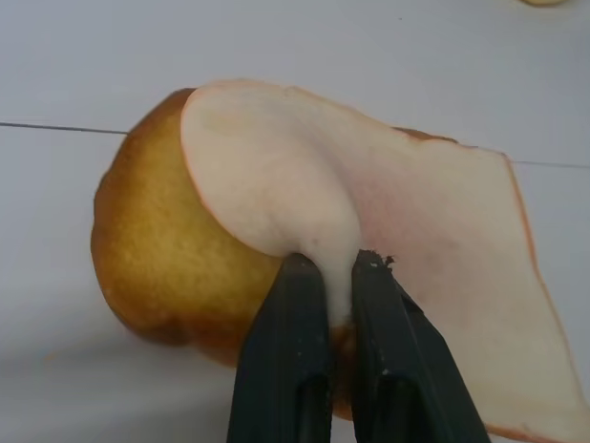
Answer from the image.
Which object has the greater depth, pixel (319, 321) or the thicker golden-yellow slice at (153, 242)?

The thicker golden-yellow slice at (153, 242) is further away.

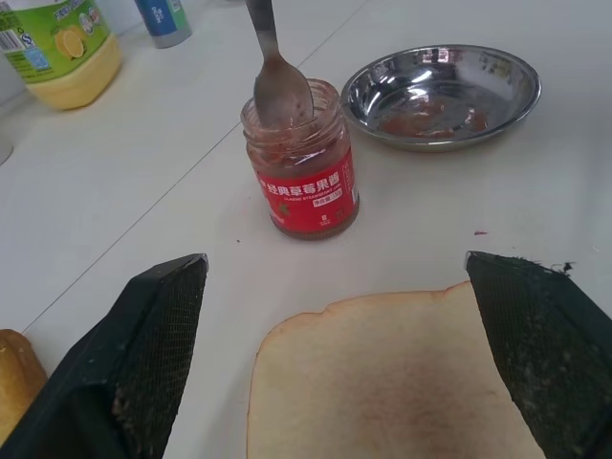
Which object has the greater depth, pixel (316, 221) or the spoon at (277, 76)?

Pixel (316, 221) is further away.

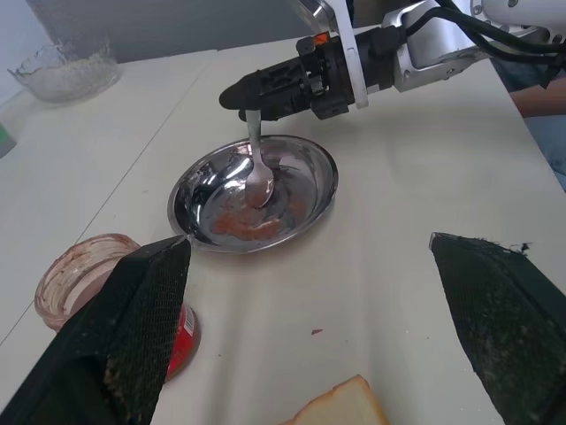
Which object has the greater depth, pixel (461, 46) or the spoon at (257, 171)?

The spoon at (257, 171) is further away.

